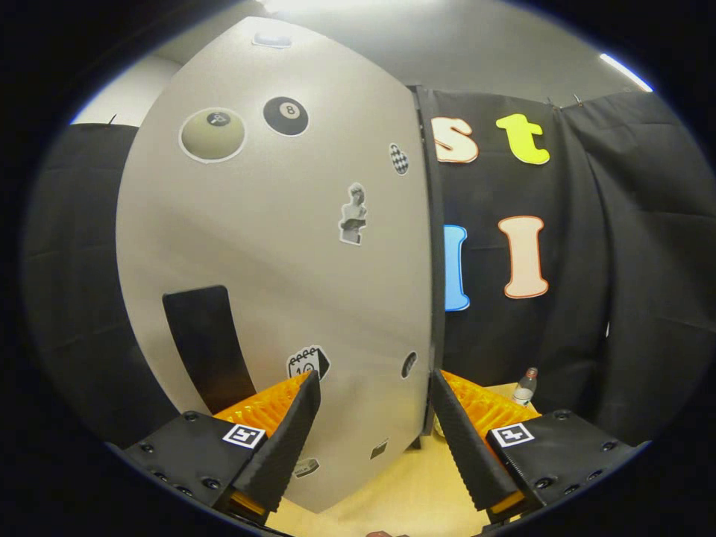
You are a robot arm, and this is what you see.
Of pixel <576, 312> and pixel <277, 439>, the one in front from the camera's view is pixel <277, 439>.
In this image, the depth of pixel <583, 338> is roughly 63.9 cm.
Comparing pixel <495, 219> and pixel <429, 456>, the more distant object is pixel <495, 219>.
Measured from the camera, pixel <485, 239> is 74.7 cm away.
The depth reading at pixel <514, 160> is 69.6 cm.
